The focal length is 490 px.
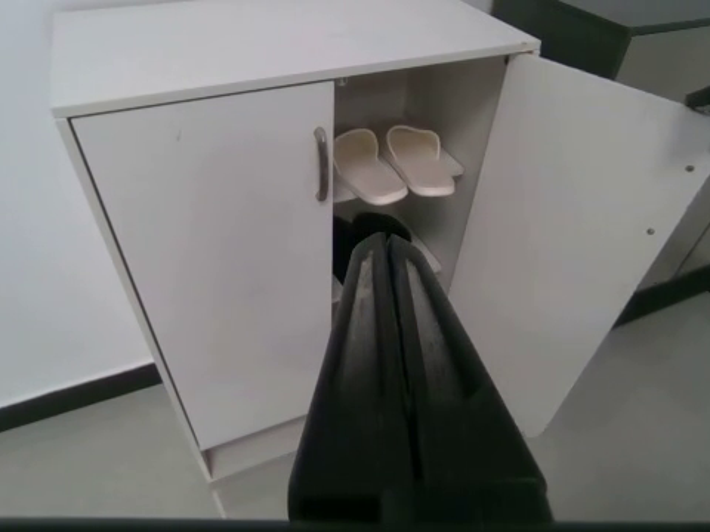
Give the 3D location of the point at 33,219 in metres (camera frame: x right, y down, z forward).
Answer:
(-0.544, -0.079, 0.803)

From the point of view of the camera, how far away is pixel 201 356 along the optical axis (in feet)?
2.576

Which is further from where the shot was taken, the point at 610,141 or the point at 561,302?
the point at 561,302

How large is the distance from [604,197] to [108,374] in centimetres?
108.9

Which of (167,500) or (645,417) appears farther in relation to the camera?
(645,417)

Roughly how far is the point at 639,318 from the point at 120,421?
1486 mm

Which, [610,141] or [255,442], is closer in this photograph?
[610,141]

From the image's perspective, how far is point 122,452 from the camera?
1.070m

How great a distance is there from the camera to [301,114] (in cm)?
56.2

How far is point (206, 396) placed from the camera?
0.862 metres

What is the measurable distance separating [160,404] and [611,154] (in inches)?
42.22

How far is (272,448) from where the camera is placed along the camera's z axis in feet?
3.637

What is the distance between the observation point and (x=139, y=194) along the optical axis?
21.13 inches

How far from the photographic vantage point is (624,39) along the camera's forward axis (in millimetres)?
771

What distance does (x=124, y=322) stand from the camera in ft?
3.415

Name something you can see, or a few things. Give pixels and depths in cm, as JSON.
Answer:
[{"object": "white slippers", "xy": [392, 160], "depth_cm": 82.8}]

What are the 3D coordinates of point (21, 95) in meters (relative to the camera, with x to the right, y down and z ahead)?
(-0.476, -0.244, 0.678)

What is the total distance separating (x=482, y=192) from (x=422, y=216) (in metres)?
0.192
